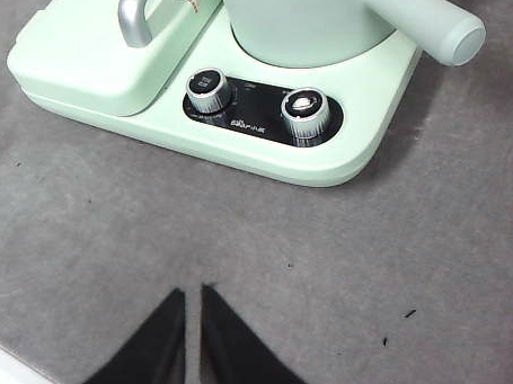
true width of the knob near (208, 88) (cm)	3
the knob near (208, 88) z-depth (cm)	41
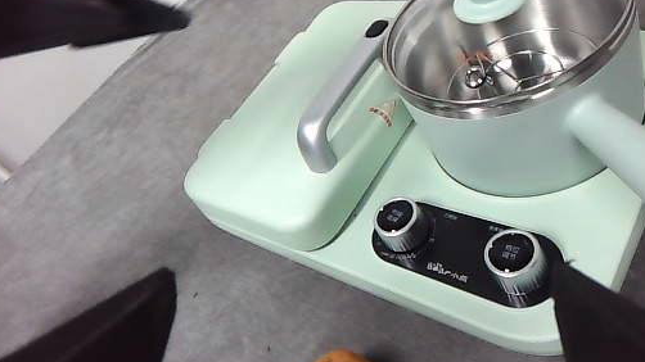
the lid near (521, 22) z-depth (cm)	38
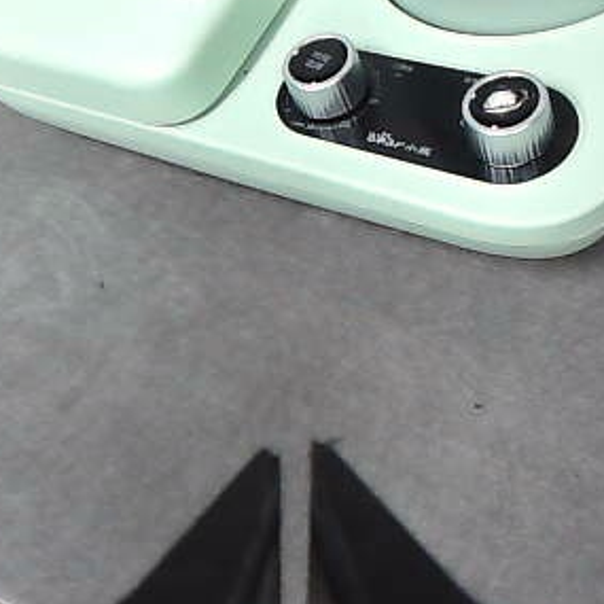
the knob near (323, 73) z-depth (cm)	41
